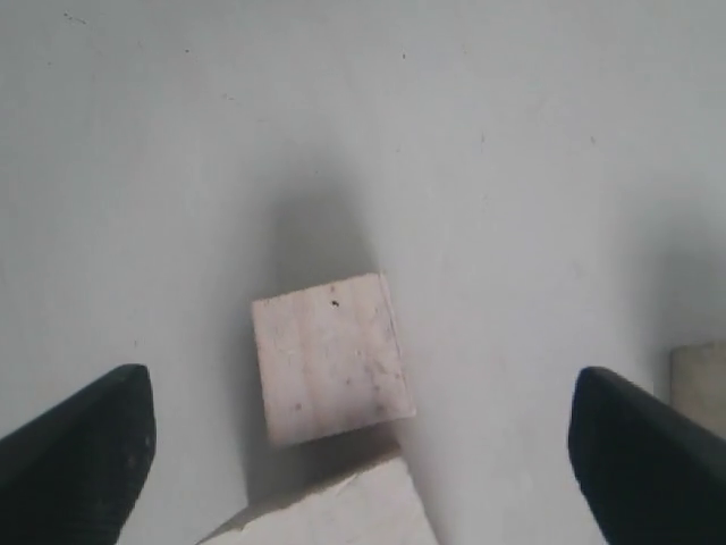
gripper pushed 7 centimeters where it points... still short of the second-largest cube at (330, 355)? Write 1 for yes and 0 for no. 1
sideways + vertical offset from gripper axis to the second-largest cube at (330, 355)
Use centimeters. left: 1.1 centimeters, then down: 5.0 centimeters
